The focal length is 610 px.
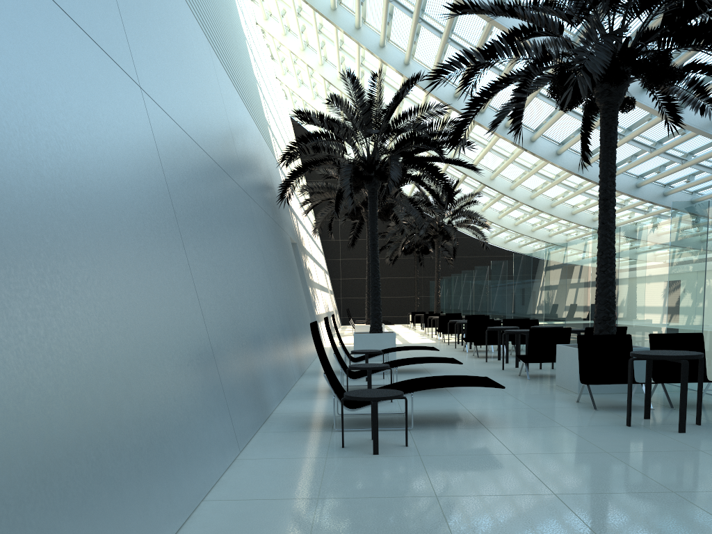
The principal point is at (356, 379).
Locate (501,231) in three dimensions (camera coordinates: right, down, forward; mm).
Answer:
(8433, -8563, 35093)

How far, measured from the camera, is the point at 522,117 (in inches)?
305

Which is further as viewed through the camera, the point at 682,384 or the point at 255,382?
the point at 255,382

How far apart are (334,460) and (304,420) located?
1.92 metres

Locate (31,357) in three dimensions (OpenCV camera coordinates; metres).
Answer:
(-1.35, -0.09, 2.52)

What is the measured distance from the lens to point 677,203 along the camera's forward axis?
830 cm

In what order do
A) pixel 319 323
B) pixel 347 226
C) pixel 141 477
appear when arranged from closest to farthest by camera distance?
pixel 141 477 → pixel 319 323 → pixel 347 226

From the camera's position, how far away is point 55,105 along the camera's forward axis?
3.36m

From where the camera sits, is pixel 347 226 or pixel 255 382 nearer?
pixel 255 382

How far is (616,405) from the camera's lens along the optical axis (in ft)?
25.1

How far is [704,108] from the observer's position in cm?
998

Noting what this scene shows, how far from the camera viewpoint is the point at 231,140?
32.1 feet

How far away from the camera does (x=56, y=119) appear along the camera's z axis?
333 centimetres

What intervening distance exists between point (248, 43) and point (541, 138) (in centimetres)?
975

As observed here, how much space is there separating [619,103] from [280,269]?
6677 millimetres

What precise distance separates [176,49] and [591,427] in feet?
20.9

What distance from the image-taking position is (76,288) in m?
3.07

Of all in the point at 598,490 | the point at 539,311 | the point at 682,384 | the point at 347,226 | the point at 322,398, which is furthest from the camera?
the point at 347,226

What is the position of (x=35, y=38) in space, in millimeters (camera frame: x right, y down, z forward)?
(-1749, -1860, 3304)

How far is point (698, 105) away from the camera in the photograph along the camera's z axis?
32.6 feet

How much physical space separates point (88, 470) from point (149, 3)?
5.64 metres

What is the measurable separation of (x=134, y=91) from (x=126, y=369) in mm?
2803

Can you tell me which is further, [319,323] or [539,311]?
[319,323]
